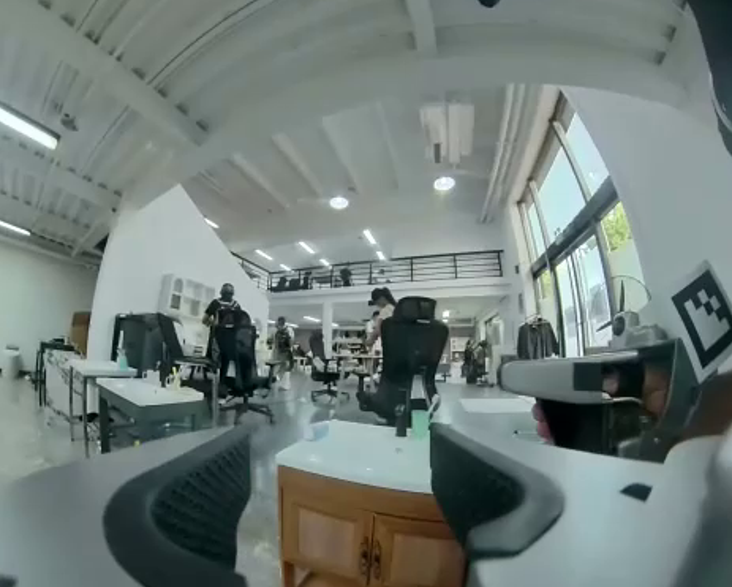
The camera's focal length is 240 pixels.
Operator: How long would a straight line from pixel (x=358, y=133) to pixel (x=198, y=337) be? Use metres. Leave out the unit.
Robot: 5.969
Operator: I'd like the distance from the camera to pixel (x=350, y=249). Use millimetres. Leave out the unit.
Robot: 8618
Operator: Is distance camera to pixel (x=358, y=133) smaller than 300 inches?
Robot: Yes.
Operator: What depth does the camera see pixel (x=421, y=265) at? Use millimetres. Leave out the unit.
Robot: 7703
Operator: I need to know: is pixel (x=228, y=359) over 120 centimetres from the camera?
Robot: Yes.
